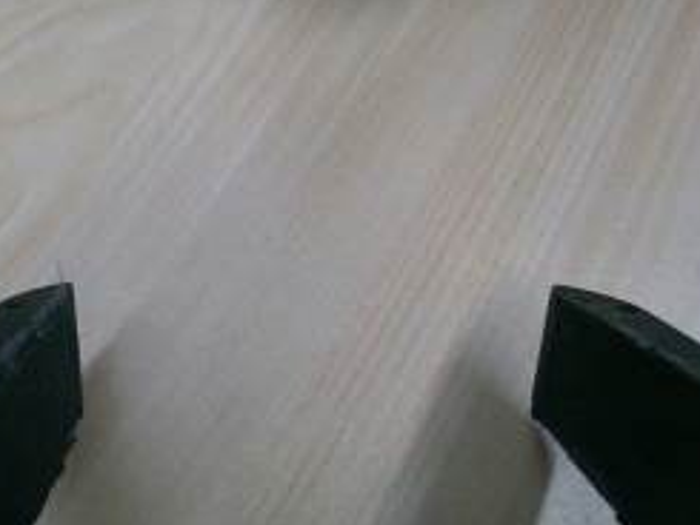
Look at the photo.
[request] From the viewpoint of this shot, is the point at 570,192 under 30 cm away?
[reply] yes
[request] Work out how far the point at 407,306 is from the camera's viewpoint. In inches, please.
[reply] The camera is 4.6 in from the point at 407,306.
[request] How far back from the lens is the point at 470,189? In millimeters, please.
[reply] 130 mm.
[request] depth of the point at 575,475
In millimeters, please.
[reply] Roughly 107 mm.
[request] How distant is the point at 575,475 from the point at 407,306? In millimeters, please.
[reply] 39 mm or so.
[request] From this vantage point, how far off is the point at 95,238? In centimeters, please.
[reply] Looks like 11.1 cm.
